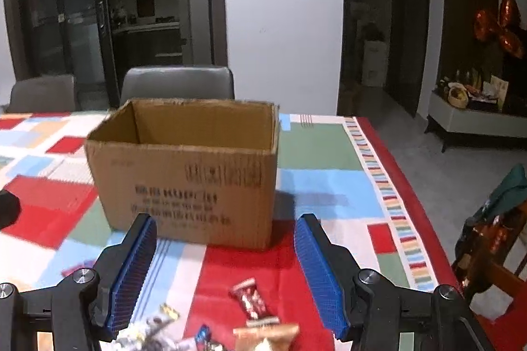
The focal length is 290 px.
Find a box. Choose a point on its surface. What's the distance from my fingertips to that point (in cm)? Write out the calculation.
Where the fingertips would meet: pixel (228, 220), depth ≈ 12.9 cm
Box: pixel (196, 165), depth ≈ 30.8 cm
Ahead = object depth - fingertip depth = 30.8 - 12.9 = 17.9 cm
Right of the fingertips ≈ -3.2 cm
Down from the fingertips ≈ -0.9 cm
Straight-line distance = sqrt(ahead^2 + right^2 + down^2) = sqrt(17.9^2 + (-3.2)^2 + (-0.9)^2) = 18.2 cm
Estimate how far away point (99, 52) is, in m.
1.692
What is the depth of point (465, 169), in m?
1.628
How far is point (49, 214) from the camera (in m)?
0.426
